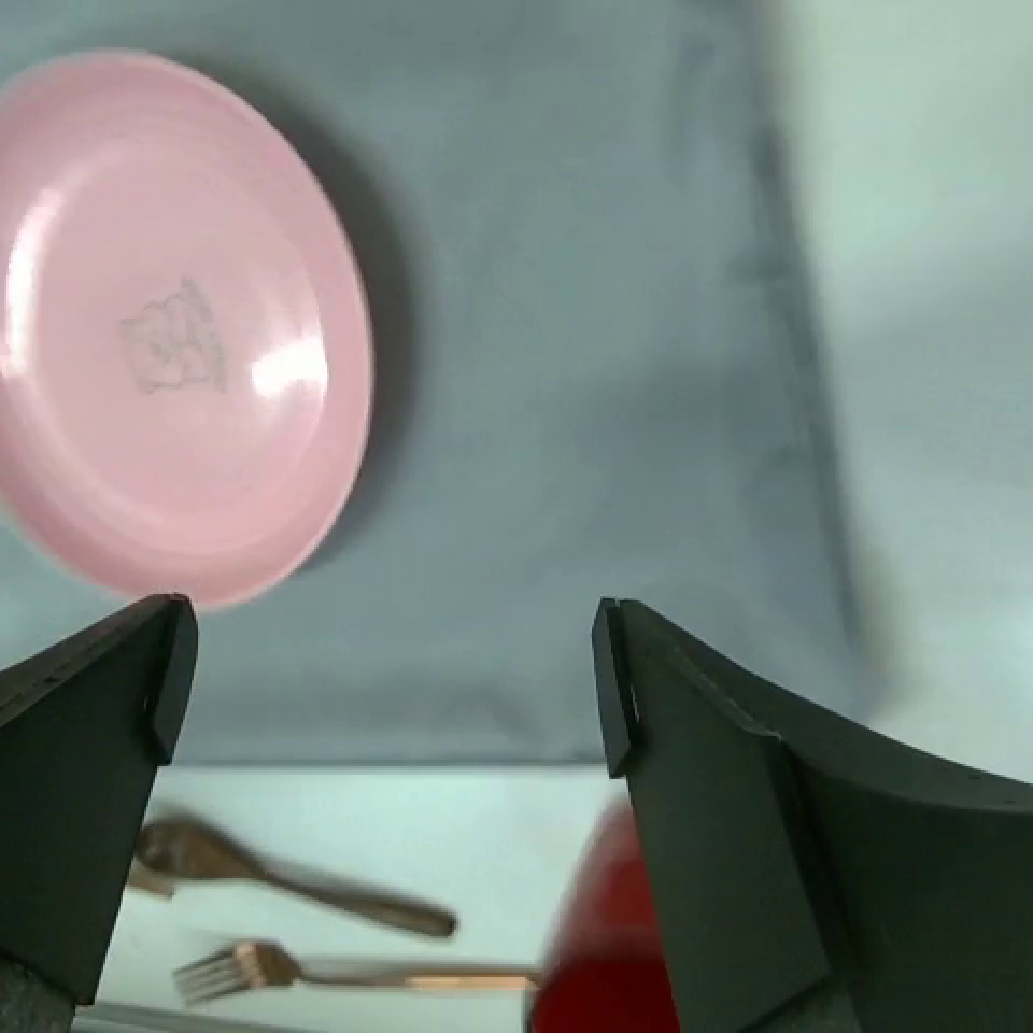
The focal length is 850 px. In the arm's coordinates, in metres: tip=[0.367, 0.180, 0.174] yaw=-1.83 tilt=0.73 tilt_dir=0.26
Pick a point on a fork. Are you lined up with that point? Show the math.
Fork: pixel (244, 967)
Where the gripper would land, going straight down: (594, 463)
Error right in the picture ≈ -0.161 m
Error up in the picture ≈ -0.269 m
Picture right, in the arm's axes = (cos(yaw), sin(yaw)) = (cos(-1.83), sin(-1.83)) = (-0.256, -0.967)
Picture up, in the arm's axes = (-sin(yaw), cos(yaw)) = (0.967, -0.256)
Move = error right × picture right + error up × picture up = -0.161 × (-0.256, -0.967) + (-0.269) × (0.967, -0.256) = (-0.219, 0.225) m
New position = tip + move = (0.367, 0.180) + (-0.219, 0.225) = (0.148, 0.405) m
Distance to move = √((-0.219)² + 0.225²) = 0.314 m
Lined up (within 0.02 m)? 0.314 ≥ 0.02, so no
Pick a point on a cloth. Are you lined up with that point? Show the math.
Cloth: pixel (549, 177)
Where the gripper would land, going straight down: (594, 463)
Error right in the picture ≈ -0.019 m
Error up in the picture ≈ 0.091 m
Picture right, in the arm's axes = (cos(yaw), sin(yaw)) = (cos(-1.83), sin(-1.83)) = (-0.256, -0.967)
Picture up, in the arm's axes = (-sin(yaw), cos(yaw)) = (0.967, -0.256)
Move = error right × picture right + error up × picture up = -0.019 × (-0.256, -0.967) + 0.091 × (0.967, -0.256) = (0.093, -0.005) m
New position = tip + move = (0.367, 0.180) + (0.093, -0.005) = (0.460, 0.175) m
Distance to move = √(0.093² + (-0.005)²) = 0.093 m
Lined up (within 0.02 m)? 0.093 ≥ 0.02, so no
